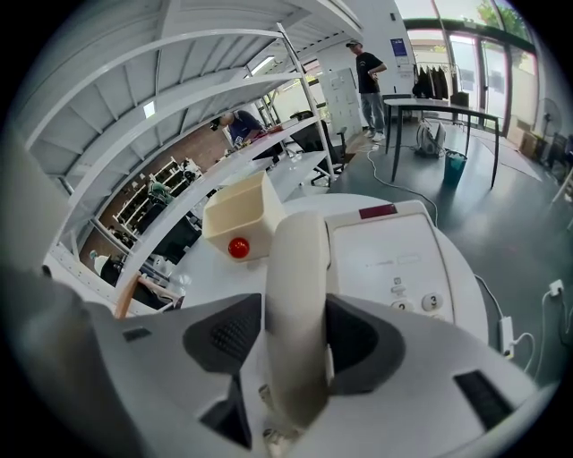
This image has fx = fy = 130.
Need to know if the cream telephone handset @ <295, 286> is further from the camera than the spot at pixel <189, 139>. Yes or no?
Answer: no
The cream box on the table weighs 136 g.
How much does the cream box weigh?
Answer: The cream box weighs 136 g.
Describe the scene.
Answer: A gripper is working over a white table in a bright indoor workspace with a grey floor. On the table are a white telephone and a cream box with a round red object by it. A person in a dark top and cap stands in the background near a dark table.
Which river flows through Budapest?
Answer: The Danube flows through Budapest.
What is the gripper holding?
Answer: It is holding a white telephone handset.
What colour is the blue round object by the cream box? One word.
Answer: Red
